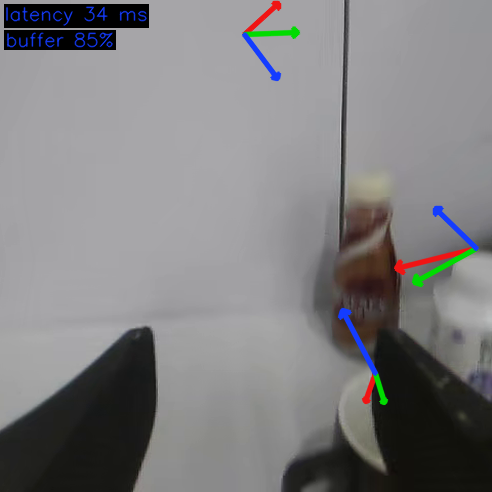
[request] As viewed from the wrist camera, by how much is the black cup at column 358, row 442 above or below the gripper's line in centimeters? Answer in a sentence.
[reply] In the gripper frame, the vertical correction needed to align with the black cup at column 358, row 442 is 11.2 cm down.
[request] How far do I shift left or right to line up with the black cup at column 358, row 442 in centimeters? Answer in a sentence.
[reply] The off-center distance of the black cup at column 358, row 442 from the gripper centerline is 5.0 cm right.
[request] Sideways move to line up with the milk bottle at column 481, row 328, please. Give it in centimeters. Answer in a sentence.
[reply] The side offset from the fingertips to the milk bottle at column 481, row 328 works out to 14.2 cm right.
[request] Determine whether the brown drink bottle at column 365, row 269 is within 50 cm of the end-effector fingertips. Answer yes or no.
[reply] Yes.
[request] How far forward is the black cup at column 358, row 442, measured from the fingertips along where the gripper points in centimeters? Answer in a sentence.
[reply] The remaining forward travel before the fingers are even with the black cup at column 358, row 442 is 9.7 cm.
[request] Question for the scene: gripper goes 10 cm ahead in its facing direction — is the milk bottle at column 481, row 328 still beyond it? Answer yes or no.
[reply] Yes.
